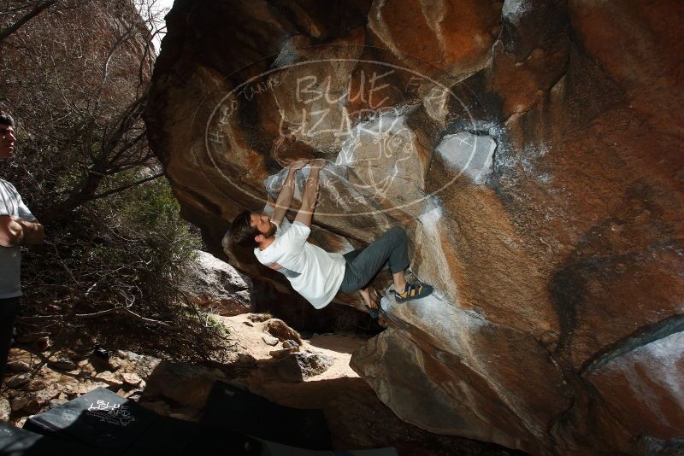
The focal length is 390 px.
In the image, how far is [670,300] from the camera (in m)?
1.96

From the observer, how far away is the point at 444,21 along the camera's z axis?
208 centimetres

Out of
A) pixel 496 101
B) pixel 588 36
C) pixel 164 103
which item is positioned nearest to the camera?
pixel 588 36

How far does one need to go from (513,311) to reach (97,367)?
3.89 meters

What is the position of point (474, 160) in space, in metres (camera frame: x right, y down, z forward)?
(0.74, -0.38, 2.19)

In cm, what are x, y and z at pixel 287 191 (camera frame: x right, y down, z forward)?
(-41, -28, 298)

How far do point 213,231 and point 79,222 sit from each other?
66.9 inches

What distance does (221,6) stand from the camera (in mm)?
2576

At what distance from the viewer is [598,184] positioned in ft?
6.26

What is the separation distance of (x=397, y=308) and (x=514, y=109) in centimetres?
186

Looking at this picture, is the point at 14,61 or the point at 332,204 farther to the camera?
the point at 14,61

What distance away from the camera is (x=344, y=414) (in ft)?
14.0

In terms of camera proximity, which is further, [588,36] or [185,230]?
[185,230]

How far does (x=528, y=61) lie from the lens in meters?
1.91

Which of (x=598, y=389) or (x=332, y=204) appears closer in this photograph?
(x=598, y=389)

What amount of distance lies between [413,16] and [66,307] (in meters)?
4.54

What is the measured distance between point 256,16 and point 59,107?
3.70 metres

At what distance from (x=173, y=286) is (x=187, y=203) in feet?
4.80

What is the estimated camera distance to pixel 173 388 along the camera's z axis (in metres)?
3.92

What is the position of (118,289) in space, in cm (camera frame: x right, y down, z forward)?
(-262, 72, 458)

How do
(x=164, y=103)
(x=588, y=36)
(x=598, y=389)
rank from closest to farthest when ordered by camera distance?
(x=588, y=36), (x=598, y=389), (x=164, y=103)

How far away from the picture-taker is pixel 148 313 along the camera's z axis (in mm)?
5008

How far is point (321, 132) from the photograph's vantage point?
2.81 m
